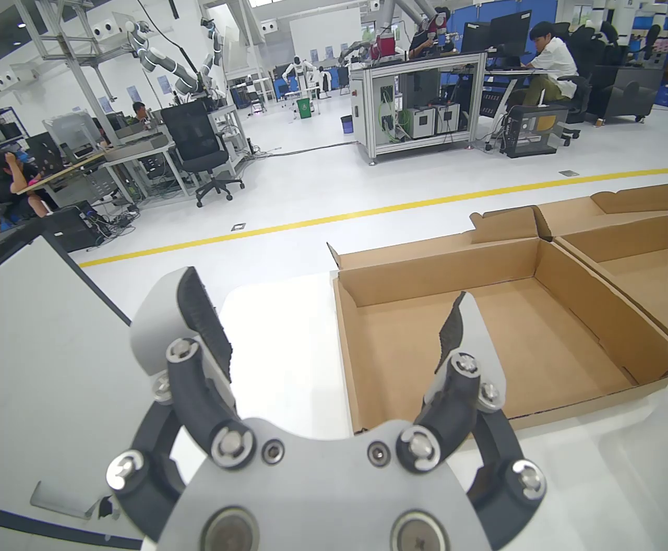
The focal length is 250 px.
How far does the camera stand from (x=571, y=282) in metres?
0.315

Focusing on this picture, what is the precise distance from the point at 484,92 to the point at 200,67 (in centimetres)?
379.3

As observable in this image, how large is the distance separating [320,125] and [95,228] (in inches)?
157.28

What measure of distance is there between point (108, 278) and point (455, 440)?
268.6cm

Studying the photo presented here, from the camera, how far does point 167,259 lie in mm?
2068

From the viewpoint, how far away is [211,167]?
2.801 meters

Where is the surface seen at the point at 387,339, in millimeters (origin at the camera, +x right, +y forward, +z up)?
(86, 346, -84)

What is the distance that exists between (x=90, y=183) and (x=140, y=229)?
3.648ft

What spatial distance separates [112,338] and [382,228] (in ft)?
5.675

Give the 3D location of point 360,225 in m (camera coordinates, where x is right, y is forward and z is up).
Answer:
(0.273, 1.964, 0.426)

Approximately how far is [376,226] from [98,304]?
1731 millimetres

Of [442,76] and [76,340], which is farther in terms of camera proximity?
[442,76]

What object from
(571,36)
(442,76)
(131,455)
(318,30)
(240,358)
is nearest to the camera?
(131,455)

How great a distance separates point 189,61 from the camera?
9.769 feet

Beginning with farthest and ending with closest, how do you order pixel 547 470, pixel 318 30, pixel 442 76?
pixel 318 30 > pixel 442 76 > pixel 547 470

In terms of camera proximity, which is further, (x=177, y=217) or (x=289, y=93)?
(x=289, y=93)

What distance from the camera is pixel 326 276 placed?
492 millimetres

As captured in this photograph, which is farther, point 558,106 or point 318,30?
point 318,30

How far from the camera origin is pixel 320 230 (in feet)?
6.564

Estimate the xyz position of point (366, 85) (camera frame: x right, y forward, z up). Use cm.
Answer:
(41.5, 245.4, 196.8)

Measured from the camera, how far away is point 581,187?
1886 mm

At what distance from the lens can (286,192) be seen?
8.852ft

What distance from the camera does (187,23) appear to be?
302.9 cm
